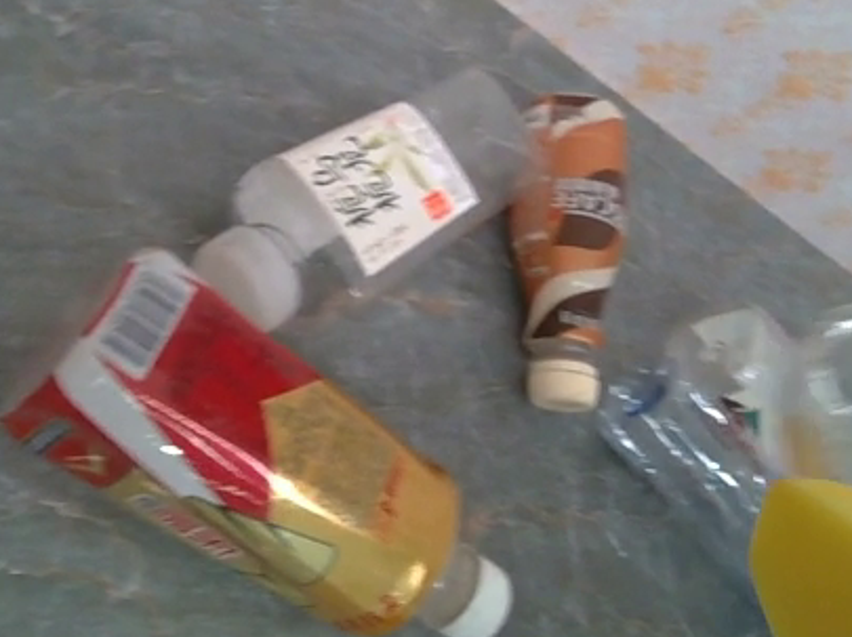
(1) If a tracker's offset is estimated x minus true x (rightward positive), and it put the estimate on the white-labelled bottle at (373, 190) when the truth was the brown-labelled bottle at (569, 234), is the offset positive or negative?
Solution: Negative.
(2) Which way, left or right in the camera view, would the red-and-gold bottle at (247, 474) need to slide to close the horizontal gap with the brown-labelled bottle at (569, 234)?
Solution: Right.
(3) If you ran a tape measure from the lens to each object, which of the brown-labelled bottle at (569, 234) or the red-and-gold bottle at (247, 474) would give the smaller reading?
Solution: The red-and-gold bottle.
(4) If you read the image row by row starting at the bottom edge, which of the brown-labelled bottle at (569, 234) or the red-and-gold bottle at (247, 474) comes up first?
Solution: The red-and-gold bottle.
